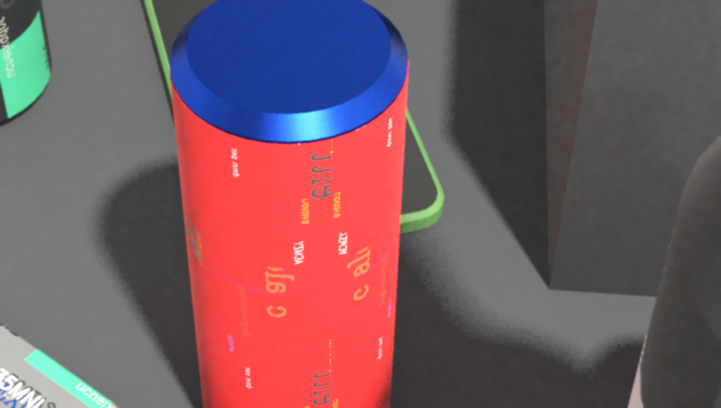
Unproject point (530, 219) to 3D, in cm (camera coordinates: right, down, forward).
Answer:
(5.4, 0.5, 47.4)

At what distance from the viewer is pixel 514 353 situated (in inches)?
17.20

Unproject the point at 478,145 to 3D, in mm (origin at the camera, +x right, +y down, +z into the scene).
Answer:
(40, -20, 498)

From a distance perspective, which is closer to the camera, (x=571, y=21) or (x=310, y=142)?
(x=310, y=142)

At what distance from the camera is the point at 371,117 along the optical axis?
31.6 centimetres

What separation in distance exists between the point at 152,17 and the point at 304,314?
0.209 meters

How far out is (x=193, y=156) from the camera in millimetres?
328

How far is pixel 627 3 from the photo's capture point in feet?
1.223

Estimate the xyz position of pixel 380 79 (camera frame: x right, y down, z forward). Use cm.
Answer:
(0.4, -2.7, 31.9)

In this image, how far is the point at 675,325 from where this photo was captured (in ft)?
0.717

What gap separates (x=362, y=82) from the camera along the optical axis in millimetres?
317

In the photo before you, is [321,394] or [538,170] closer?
[321,394]

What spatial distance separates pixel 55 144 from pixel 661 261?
0.664ft

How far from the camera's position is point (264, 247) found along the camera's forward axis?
335 millimetres

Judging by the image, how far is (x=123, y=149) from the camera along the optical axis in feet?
1.619

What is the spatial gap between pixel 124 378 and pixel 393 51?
0.152 metres

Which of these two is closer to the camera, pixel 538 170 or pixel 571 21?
pixel 571 21

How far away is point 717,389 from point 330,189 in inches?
5.15

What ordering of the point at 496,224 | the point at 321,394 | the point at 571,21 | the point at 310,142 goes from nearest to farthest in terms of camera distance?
the point at 310,142 < the point at 321,394 < the point at 571,21 < the point at 496,224

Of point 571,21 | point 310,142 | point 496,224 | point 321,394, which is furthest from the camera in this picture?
point 496,224

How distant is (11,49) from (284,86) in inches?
7.49

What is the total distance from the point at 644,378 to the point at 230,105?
114 millimetres

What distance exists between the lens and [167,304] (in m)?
0.447
